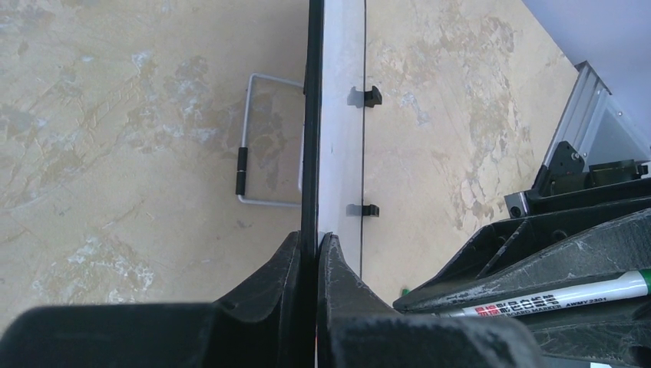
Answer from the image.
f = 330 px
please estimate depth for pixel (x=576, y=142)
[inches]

24.6

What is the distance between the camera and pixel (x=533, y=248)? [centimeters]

15.5

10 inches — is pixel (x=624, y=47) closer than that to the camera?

no

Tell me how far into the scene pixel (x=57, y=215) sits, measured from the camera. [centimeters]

30.5

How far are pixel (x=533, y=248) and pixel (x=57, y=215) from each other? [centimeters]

38.3

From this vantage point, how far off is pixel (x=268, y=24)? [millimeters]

407

